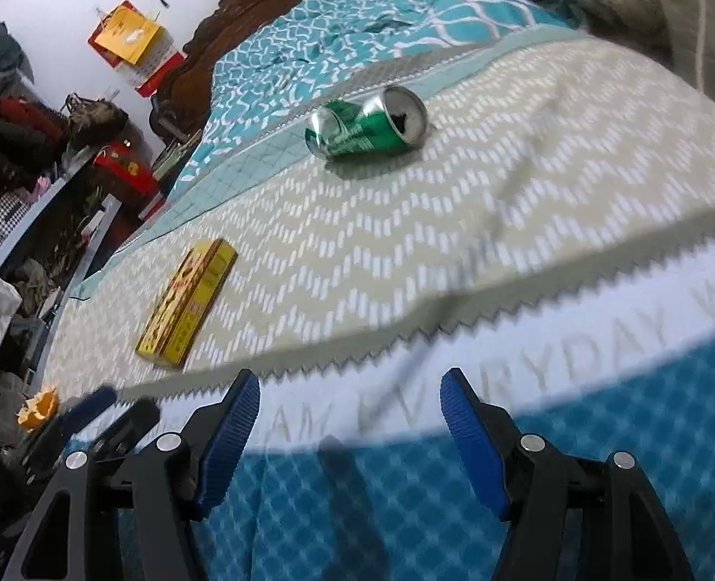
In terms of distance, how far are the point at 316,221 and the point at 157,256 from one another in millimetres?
317

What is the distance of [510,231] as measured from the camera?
0.162 metres

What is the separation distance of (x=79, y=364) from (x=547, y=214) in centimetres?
62.0

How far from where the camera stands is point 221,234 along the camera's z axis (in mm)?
356

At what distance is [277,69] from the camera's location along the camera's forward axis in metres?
1.115

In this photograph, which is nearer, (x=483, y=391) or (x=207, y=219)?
(x=483, y=391)

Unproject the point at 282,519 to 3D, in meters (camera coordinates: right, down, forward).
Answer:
(-0.033, 0.105, 0.127)

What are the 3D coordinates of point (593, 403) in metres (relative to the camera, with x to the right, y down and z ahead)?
(0.086, 0.041, 0.097)

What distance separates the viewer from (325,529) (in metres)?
0.117

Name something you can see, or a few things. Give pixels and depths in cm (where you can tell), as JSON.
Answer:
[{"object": "orange scrap", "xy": [37, 409]}, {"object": "can", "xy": [368, 128], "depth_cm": 23.9}]

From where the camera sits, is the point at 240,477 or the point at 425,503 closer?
the point at 425,503

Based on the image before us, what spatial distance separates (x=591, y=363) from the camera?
0.346 feet

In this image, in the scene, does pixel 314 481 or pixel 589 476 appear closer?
pixel 589 476

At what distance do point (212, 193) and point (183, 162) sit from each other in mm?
1488

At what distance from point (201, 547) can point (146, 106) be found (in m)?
2.372

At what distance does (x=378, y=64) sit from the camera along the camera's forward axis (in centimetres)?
40.0

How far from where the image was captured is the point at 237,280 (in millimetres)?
271

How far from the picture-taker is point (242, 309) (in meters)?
0.241
